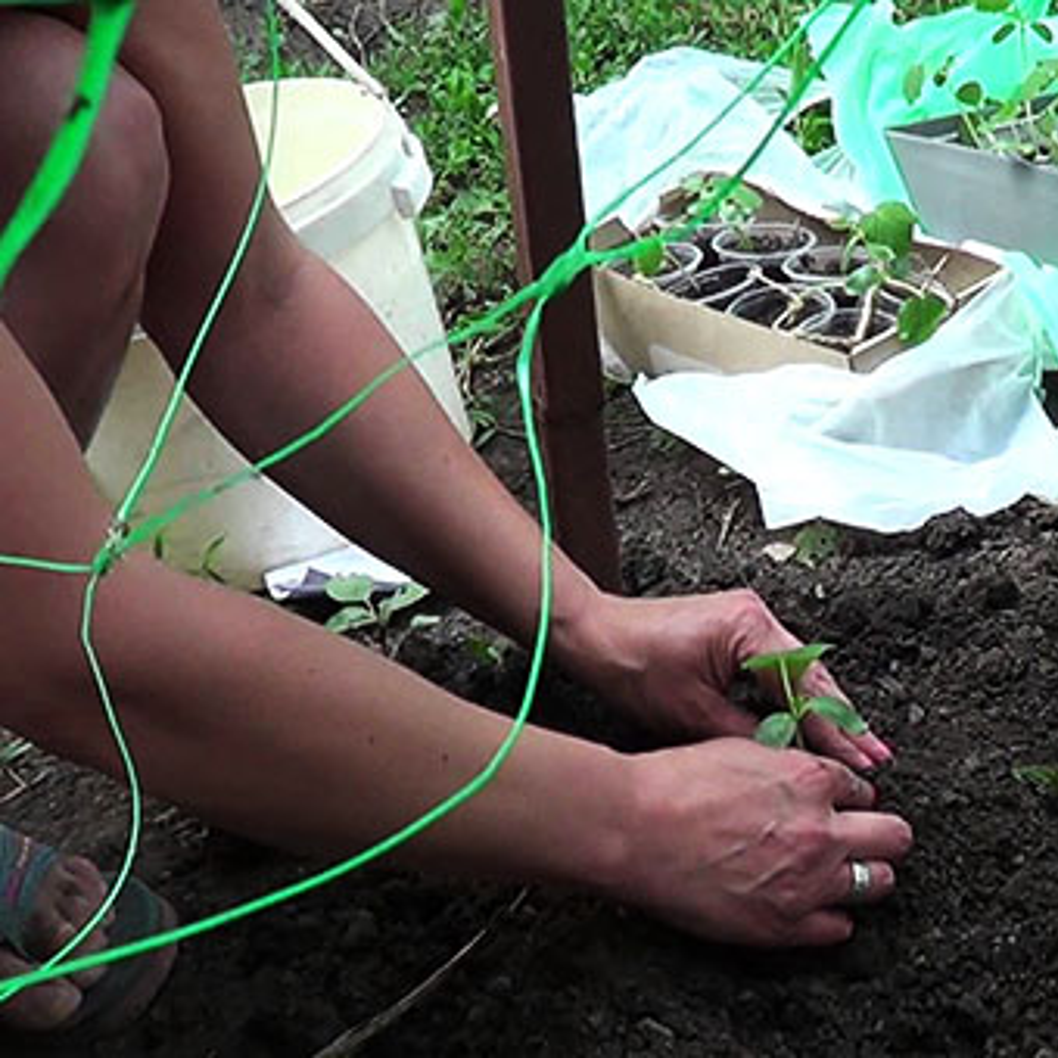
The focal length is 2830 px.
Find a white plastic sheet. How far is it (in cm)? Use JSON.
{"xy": [835, 412], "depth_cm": 198.0}
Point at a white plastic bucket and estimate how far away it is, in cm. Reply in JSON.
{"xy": [368, 247], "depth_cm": 188.1}
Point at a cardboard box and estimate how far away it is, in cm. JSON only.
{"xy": [739, 340], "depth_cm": 207.4}
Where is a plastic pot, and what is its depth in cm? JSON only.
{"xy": [782, 306], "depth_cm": 214.8}
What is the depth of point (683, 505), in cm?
198.6
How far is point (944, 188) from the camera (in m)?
2.311
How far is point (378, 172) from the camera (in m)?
1.863
